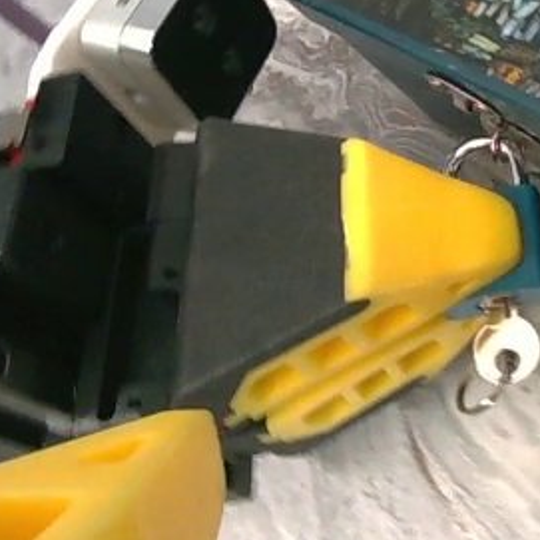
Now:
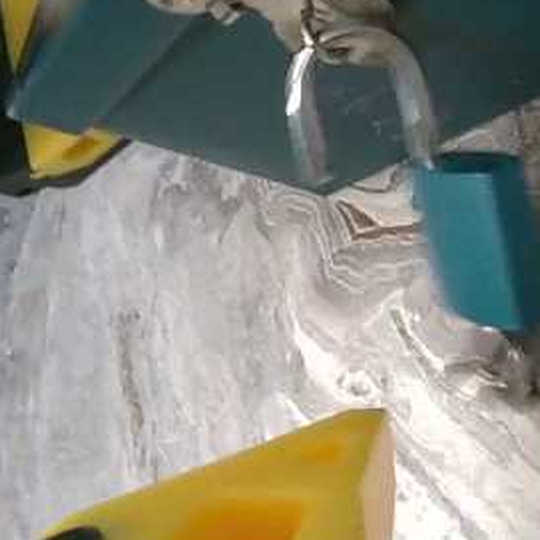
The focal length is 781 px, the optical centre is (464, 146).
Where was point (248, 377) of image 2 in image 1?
hidden
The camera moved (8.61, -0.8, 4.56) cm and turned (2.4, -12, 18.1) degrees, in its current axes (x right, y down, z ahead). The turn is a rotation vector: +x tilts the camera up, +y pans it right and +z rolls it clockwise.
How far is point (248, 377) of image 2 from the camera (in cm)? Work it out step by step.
Same point in image 1: hidden, so can't triangulate
Depth ≈ 20.4 cm
